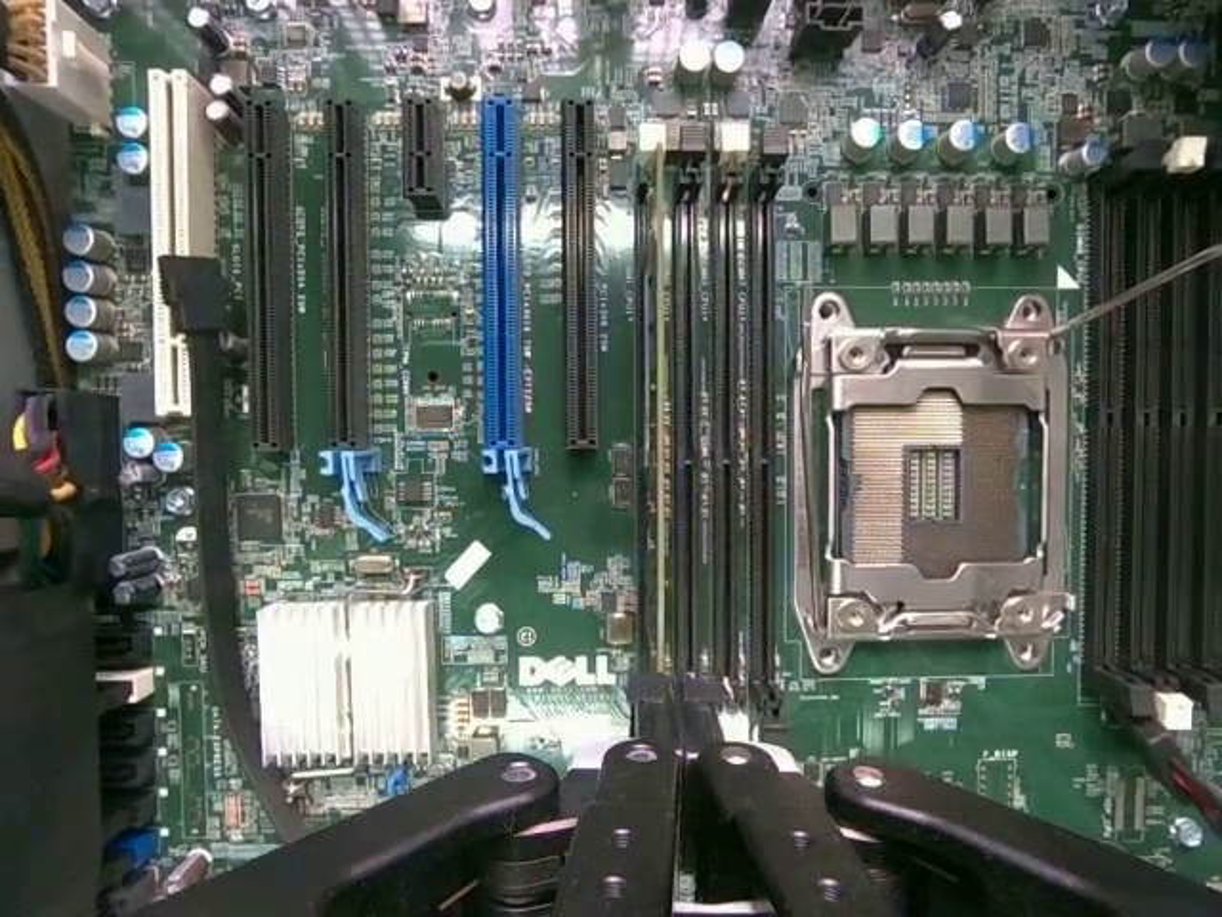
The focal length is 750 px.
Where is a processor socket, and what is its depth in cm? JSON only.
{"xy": [930, 478], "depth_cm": 20.4}
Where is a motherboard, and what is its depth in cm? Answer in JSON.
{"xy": [442, 629], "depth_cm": 20.3}
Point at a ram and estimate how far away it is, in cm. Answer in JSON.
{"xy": [657, 421], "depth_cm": 19.7}
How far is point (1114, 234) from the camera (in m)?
0.200
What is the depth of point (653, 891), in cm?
7.5
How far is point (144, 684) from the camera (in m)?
0.199
